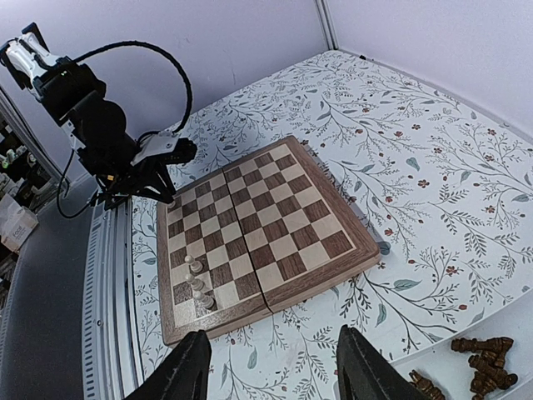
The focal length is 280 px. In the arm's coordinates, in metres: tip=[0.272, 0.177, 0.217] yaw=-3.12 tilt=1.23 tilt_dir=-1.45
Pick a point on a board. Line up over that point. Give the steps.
Board: at (275, 237)
Going straight down, the gripper lands at: (334, 389)
Error right in the image ≈ -0.049 m
Error up in the image ≈ 0.192 m
Image right, in the arm's axes = (cos(yaw), sin(yaw)) = (cos(-3.12), sin(-3.12)) = (-1.000, -0.022)
Image up, in the arm's axes = (-sin(yaw), cos(yaw)) = (0.022, -1.000)
Move = error right · image right + error up · image up = -0.049 · (-1.000, -0.022) + 0.192 · (0.022, -1.000) = (0.053, -0.191) m
New position = tip + move = (0.272, 0.177) + (0.053, -0.191) = (0.325, -0.014) m
Length of the move = √(0.053² + (-0.191)²) = 0.198 m
Already lined up (within 0.02 m)? 0.198 ≥ 0.02, so no
